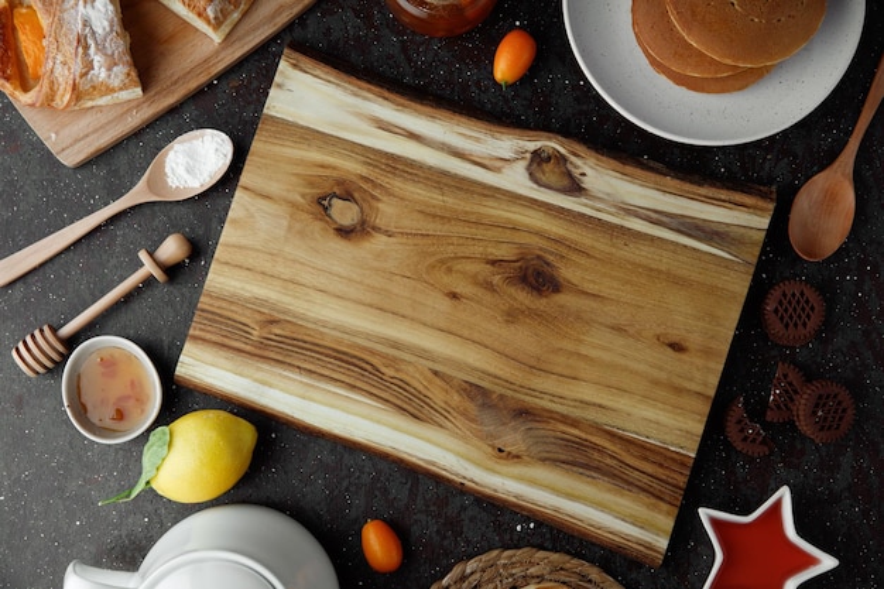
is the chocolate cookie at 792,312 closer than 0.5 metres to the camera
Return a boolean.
False
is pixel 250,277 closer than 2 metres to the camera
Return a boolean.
True
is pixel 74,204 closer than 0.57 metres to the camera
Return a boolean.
False
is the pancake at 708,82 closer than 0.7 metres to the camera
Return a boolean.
False
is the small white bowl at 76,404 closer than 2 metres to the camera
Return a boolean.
True
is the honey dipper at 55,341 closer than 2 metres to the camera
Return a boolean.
True
